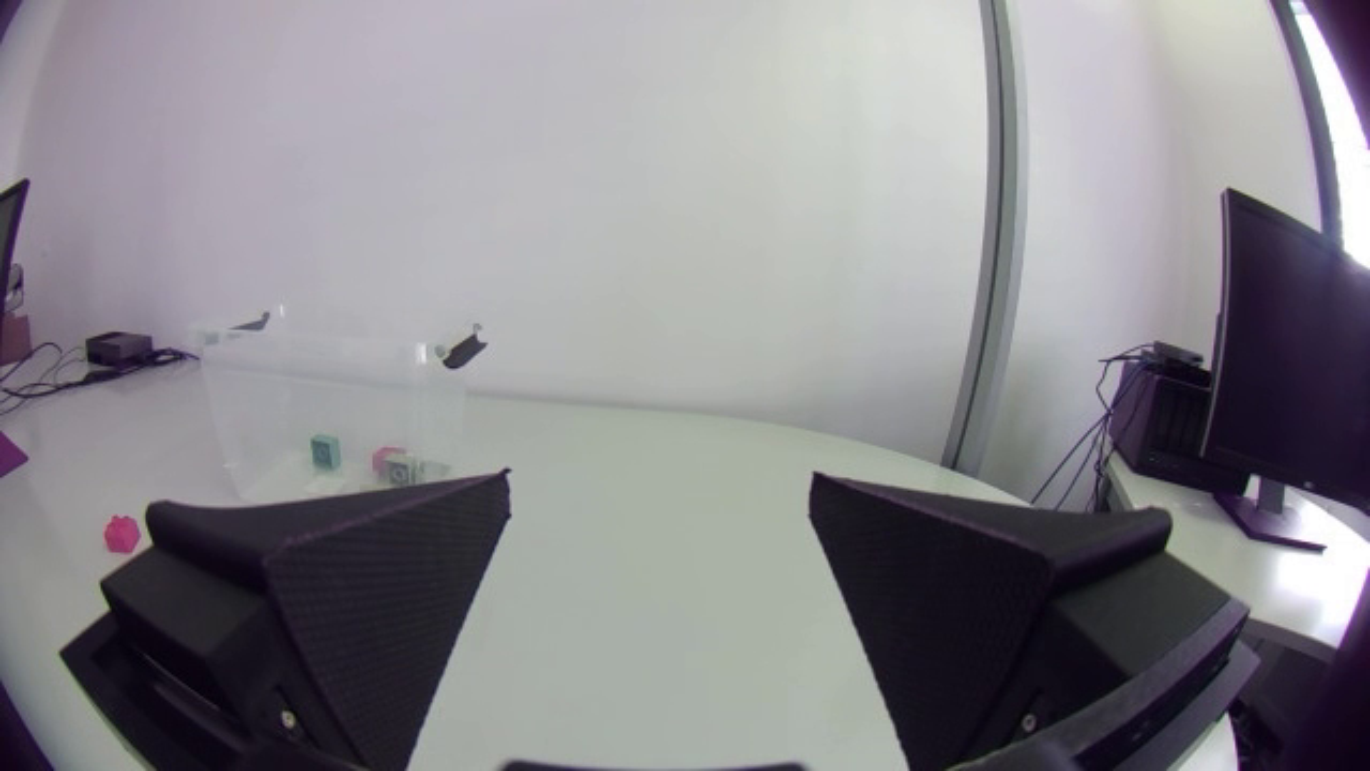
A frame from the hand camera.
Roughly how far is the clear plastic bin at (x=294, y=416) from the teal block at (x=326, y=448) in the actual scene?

About 1.6 inches apart.

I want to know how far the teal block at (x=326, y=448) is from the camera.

It's roughly 13.3 inches from the lens.

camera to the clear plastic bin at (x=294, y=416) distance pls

Depth: 12.7 inches.

